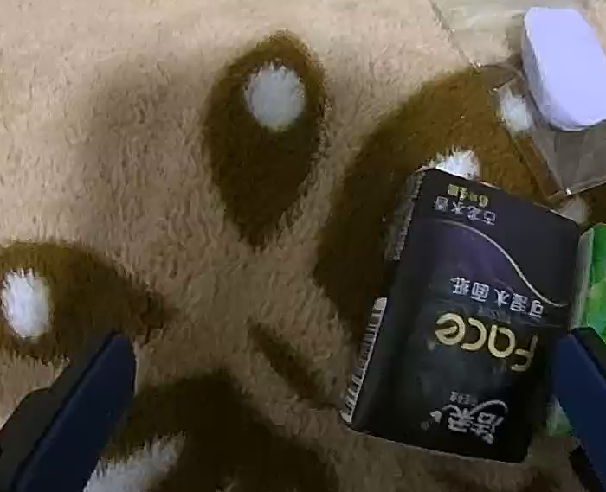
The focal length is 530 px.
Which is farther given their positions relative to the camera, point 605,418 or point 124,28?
point 124,28

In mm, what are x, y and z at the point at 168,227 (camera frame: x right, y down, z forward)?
(-36, -4, 138)

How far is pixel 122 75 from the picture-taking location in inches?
5.79

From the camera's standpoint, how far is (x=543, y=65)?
134 mm

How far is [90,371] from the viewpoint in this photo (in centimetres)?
9.4

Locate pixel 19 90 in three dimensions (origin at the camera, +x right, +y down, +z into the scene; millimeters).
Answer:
(-92, -47, 148)

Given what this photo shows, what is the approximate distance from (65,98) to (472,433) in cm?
14.4

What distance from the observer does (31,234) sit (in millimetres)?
139

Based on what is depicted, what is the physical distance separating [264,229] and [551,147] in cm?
8.2

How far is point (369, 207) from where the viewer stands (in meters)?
0.14

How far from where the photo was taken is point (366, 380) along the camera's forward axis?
116mm

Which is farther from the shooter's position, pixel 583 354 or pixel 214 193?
pixel 214 193

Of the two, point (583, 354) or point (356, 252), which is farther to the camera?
point (356, 252)

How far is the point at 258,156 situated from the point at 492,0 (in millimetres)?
91

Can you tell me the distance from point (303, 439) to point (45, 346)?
73 millimetres

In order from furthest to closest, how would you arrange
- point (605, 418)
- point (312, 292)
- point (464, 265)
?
point (312, 292) > point (464, 265) > point (605, 418)

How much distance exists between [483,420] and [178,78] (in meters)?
0.12

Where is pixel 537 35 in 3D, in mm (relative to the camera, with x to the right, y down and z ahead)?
(69, -61, 137)

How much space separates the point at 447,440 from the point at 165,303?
0.08 meters

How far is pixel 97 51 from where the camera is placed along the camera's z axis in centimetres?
14.9

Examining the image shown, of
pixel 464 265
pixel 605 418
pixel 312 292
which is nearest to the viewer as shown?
pixel 605 418

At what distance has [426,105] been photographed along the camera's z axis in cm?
14.5

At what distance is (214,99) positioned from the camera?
14.5cm
